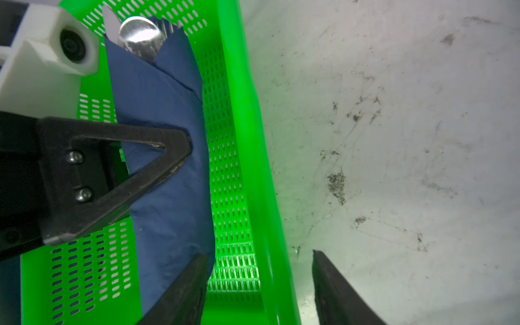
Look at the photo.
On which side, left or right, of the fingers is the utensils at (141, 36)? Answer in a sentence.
I'd say left.
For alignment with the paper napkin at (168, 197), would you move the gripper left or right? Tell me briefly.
Left for the paper napkin at (168, 197).
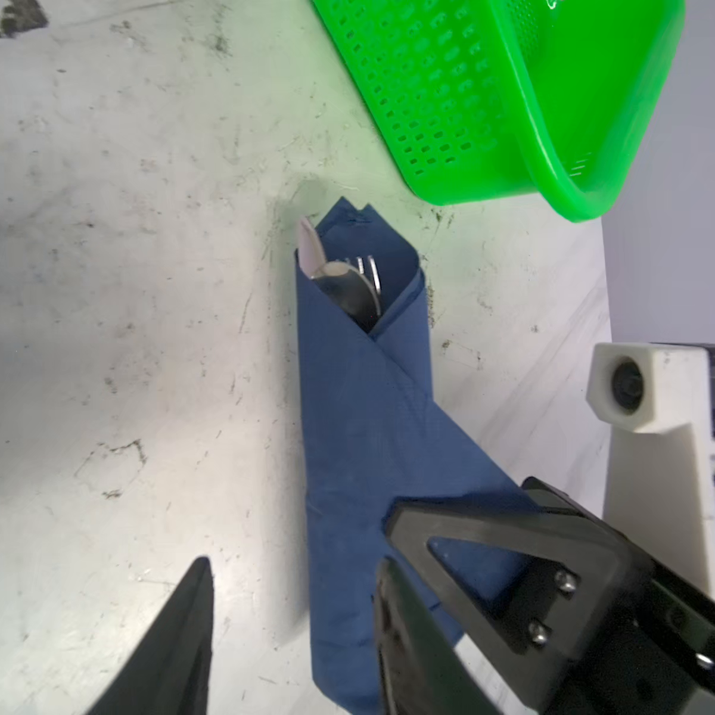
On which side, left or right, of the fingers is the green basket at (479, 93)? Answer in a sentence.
I'd say right.
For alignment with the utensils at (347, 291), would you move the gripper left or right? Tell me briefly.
Right for the utensils at (347, 291).
